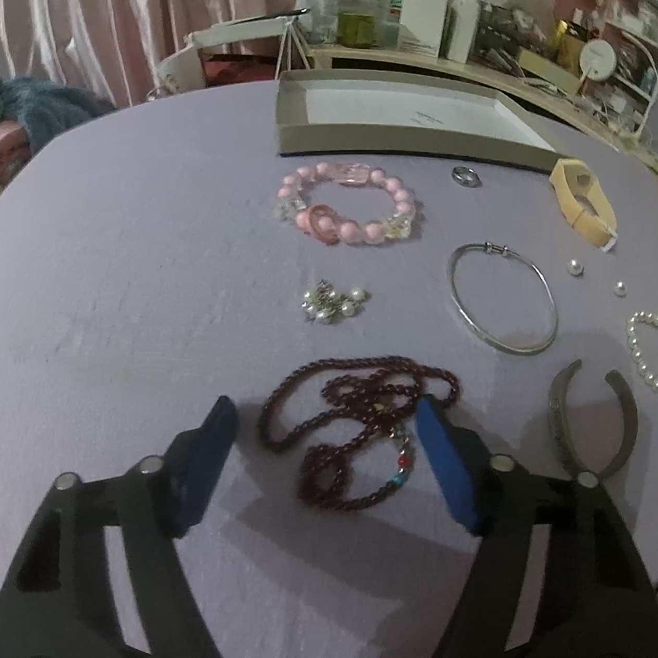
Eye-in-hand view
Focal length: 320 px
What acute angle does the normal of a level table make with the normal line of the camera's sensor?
approximately 30°
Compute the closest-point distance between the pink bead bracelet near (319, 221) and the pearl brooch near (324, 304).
approximately 1.0 in
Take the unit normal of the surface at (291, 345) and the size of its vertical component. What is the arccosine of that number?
approximately 0°
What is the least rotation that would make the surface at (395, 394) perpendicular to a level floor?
approximately 89°
